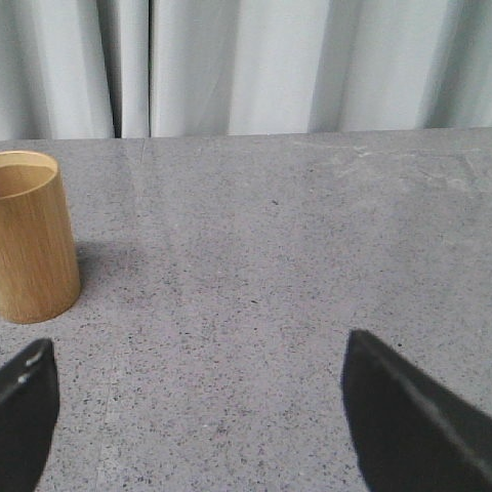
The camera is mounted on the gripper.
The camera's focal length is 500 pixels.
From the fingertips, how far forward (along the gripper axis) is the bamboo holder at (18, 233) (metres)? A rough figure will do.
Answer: 0.26 m
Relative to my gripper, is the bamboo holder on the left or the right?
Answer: left
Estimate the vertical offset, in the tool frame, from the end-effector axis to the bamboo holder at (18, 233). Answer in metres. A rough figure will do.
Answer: 0.06 m down
